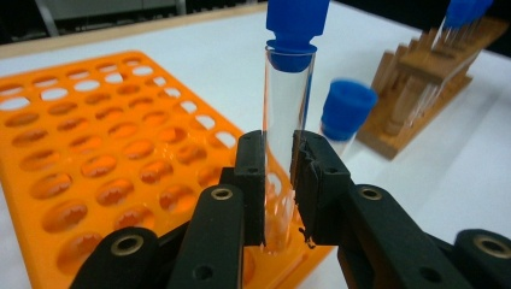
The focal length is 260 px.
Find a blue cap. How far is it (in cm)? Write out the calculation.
Position in the image: (352, 99)
Edges: (324, 104), (367, 117)
Size in the image = √((367 - 324)² + (117 - 104)²) = 45 px
Actual size ≈ 1.5 cm
Distance = focal length · actual size / size in the image = 260 · 1.5 / 45 = 8.7 cm
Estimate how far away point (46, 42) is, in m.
0.390
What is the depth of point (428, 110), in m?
0.286
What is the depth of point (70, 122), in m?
0.171
